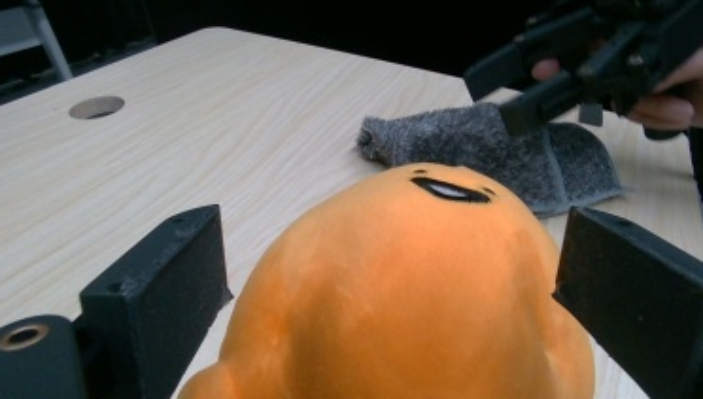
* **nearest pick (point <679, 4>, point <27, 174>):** point <679, 4>
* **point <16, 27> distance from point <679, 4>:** 215.4 cm
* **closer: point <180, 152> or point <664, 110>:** point <664, 110>
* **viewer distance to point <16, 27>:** 163.5 cm
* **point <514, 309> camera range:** 8.6 cm
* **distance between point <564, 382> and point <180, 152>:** 32.8 cm
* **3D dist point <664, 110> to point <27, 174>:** 45.8 cm
